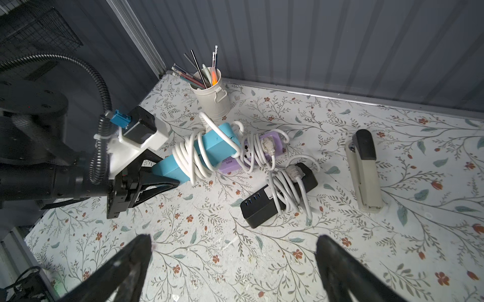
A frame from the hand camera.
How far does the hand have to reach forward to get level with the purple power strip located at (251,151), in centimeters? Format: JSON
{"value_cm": 27.2}
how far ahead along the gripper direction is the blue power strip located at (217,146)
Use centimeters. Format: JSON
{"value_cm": 17.9}
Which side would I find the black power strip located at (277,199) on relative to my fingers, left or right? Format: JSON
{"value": "right"}
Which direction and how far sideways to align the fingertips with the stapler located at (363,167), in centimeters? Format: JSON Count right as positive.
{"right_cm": 24.4}
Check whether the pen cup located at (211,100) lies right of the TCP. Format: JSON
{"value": false}
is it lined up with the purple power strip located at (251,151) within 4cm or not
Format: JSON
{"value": false}
